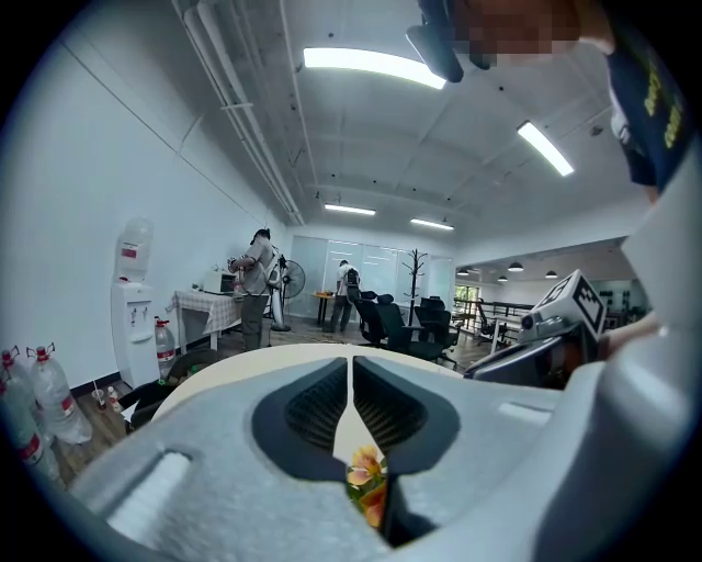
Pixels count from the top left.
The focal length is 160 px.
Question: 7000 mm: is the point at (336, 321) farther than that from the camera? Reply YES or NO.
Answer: NO

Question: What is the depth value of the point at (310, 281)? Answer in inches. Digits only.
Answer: 188.7

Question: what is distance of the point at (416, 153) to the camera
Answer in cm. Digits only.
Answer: 258.8

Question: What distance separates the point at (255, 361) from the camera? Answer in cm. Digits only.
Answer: 53.0

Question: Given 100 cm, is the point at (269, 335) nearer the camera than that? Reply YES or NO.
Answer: NO

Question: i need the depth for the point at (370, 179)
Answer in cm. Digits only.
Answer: 380.8

